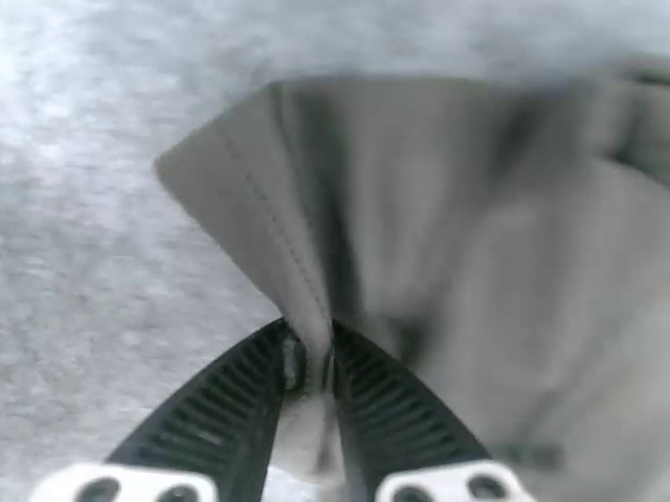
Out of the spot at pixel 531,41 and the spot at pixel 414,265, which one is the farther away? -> the spot at pixel 414,265
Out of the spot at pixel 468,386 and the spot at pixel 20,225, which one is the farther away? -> the spot at pixel 468,386
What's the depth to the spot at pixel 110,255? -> 13.7 cm
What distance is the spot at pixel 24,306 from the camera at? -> 14.5 cm
